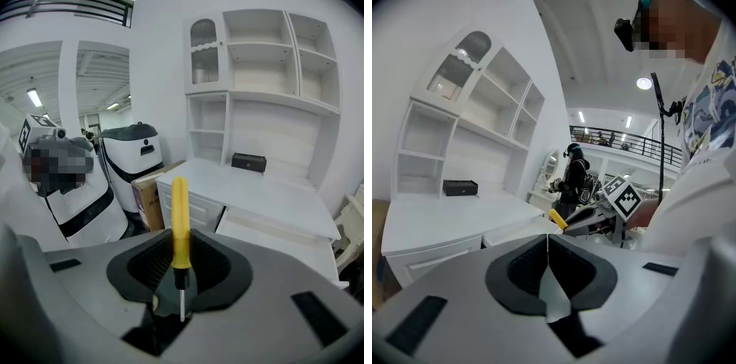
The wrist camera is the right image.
Question: depth of the spot at [561, 152] relative to the spot at [527, 179], how much more
[m] Roughly is fine.
Answer: 0.8 m

Question: Estimate the true distance between the spot at [547, 171] and the screwdriver at pixel [557, 219]. [m] Roughly is fine.
Answer: 1.8 m

Question: Please tell me whether the screwdriver at pixel [557, 219] or the spot at [516, 155] is farther from the camera.
Answer: the spot at [516, 155]

Question: the depth at the spot at [640, 161], in m? Roughly is fine.
Answer: 3.2 m

Question: When you look at this picture and think about how far things are from the camera, which would you say is nearer, the spot at [547, 171] or the spot at [515, 148]?
Answer: the spot at [515, 148]

Question: Depth to the spot at [510, 148], please. [m] Roughly is fine.
Answer: 1.1 m

